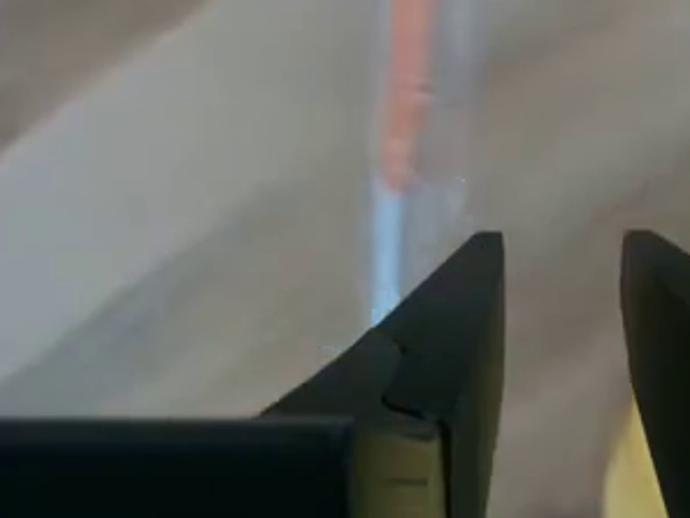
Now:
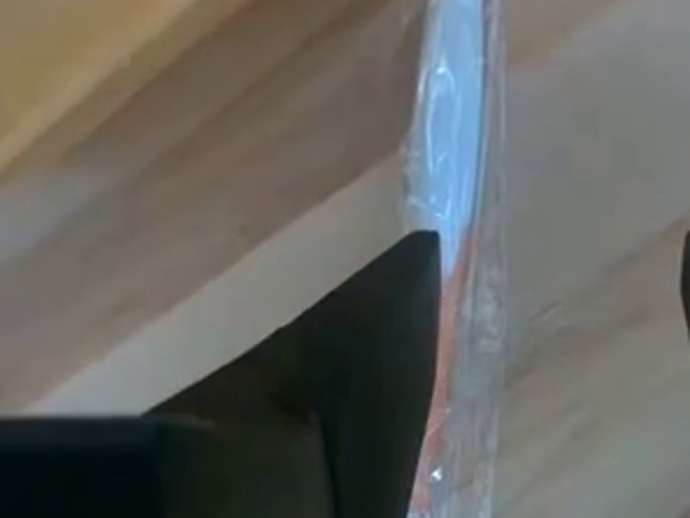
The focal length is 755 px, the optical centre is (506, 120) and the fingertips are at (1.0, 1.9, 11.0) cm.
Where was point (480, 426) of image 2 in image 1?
[454, 123]
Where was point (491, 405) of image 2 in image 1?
[462, 103]
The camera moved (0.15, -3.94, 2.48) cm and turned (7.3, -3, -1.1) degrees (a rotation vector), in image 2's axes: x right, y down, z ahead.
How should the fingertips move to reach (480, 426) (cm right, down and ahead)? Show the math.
Match in image 1: (454, 123)
Lens distortion: small
Without the rotation = (454, 123) rotated by (-7.3, 3, 1.1) degrees = (492, 219)
Parallax in y = 219 - 426 = -207 px
Pixels from centre = 219 - 120 = 99 px
Depth = (focal length × move down - pixels from centre × move ahead) / parallax = (755 × (-3.94) - 99 × 2.48) / (-207) = (-2974.7 - 245.52) / (-207) = -3220.22 / (-207) = 15.6 cm
Right of the camera = (x - centre x) × depth / focal length = (480 - 506) × 15.6 / 755 = -0.5 cm
Down from the camera = (y - centre y) × depth / focal length = (426 - 120) × 15.6 / 755 = 6.3 cm
Offset = (right, down, depth) - fingertips = (-0.5, 6.3, 15.6) - (1.0, 1.9, 11.0) = (-1.5, 4.4, 4.6) cm
Would closing now pinch that exact spot? no
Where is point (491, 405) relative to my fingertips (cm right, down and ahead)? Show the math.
Match in image 1: (462, 103)
Lens distortion: small
Without the rotation = (462, 103) rotated by (-7.3, 3, 1.1) degrees = (501, 199)
Parallax in y = 199 - 405 = -206 px
Pixels from centre = 199 - 120 = 79 px
Depth = (focal length × move down - pixels from centre × move ahead) / parallax = (755 × (-3.94) - 79 × 2.48) / (-206) = (-2974.7 - 195.92) / (-206) = -3170.62 / (-206) = 15.4 cm
Right of the camera = (x - centre x) × depth / focal length = (491 - 506) × 15.4 / 755 = -0.3 cm
Down from the camera = (y - centre y) × depth / focal length = (405 - 120) × 15.4 / 755 = 5.8 cm
Offset = (right, down, depth) - fingertips = (-0.3, 5.8, 15.4) - (1.0, 1.9, 11.0) = (-1.3, 3.9, 4.4) cm
Would closing now pinch that exact spot? no
